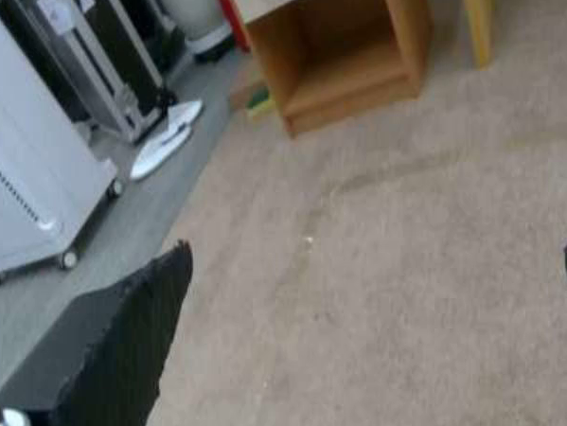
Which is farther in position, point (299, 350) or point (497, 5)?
point (497, 5)

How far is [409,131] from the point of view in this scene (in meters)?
1.090

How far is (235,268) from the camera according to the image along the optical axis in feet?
3.693

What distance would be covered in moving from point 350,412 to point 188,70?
1.969 metres

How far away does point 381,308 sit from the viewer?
31.41 inches

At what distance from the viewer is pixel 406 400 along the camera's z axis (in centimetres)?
66.2

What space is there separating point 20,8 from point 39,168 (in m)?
0.637

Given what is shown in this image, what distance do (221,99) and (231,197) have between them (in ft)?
2.067

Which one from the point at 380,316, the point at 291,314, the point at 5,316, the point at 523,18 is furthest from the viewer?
the point at 5,316

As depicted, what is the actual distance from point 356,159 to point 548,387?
0.659 metres

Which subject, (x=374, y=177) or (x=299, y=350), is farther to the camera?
(x=374, y=177)

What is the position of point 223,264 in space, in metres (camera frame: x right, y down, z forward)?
(-0.142, 0.097, 1.158)

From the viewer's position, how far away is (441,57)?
1.223 m

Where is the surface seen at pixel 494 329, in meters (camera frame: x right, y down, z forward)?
(0.316, 0.131, 0.652)

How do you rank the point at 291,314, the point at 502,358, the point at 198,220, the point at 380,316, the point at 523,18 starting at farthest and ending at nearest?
1. the point at 198,220
2. the point at 523,18
3. the point at 291,314
4. the point at 380,316
5. the point at 502,358

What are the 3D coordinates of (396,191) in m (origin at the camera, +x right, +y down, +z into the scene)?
(0.243, -0.034, 0.979)

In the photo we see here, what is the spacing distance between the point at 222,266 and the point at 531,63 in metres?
0.803

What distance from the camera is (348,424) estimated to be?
0.691m

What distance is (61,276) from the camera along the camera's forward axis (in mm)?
1662

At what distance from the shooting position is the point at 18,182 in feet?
5.075

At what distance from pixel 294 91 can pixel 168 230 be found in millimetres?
490

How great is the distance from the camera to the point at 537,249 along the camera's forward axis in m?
0.697

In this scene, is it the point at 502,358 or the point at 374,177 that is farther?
the point at 374,177
